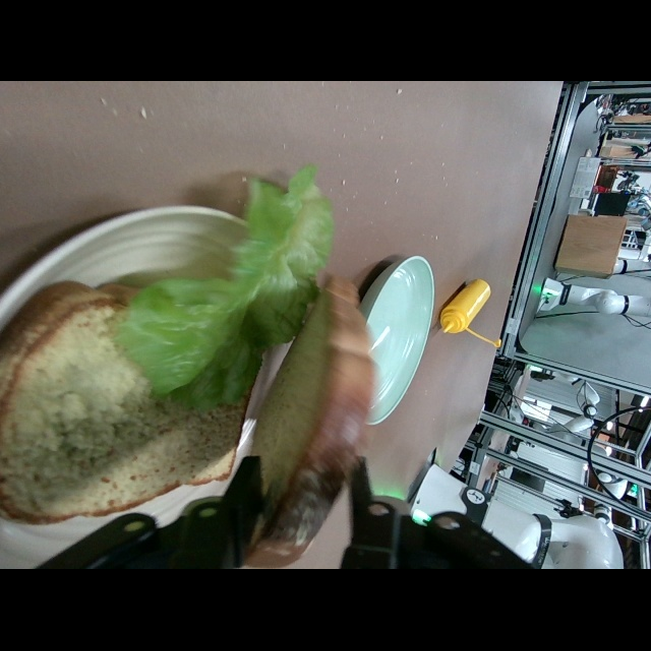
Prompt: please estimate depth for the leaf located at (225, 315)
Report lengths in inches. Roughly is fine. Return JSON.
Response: {"answer_in": 8}

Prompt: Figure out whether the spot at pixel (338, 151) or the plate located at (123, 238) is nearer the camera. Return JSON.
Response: {"answer": "plate located at (123, 238)"}

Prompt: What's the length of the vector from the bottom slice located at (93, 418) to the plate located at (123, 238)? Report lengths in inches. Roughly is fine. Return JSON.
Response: {"answer_in": 3}

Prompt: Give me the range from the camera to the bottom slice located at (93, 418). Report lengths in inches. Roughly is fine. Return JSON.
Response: {"answer_in": 7}

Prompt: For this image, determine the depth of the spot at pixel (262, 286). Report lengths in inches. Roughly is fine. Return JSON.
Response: {"answer_in": 9}

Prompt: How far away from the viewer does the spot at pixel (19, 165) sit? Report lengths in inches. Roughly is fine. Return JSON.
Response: {"answer_in": 6}

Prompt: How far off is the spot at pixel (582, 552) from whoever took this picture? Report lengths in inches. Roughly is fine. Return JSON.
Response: {"answer_in": 30}

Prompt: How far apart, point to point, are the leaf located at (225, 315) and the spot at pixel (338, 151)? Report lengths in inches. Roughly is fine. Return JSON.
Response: {"answer_in": 7}

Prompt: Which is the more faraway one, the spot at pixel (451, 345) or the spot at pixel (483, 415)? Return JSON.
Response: {"answer": "spot at pixel (483, 415)"}

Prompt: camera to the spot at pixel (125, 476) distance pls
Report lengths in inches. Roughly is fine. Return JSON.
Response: {"answer_in": 8}

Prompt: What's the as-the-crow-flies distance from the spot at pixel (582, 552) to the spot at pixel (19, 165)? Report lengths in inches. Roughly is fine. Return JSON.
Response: {"answer_in": 39}

